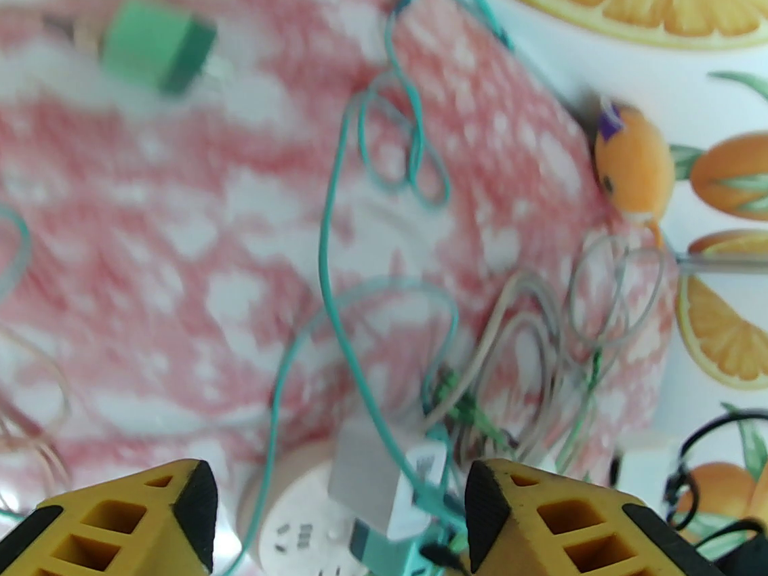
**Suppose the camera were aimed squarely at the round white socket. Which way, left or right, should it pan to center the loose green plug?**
left

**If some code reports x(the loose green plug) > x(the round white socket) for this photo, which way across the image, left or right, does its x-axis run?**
left

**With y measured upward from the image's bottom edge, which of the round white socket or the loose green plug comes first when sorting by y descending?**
the loose green plug

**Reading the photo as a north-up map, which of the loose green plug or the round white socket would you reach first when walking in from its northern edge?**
the loose green plug

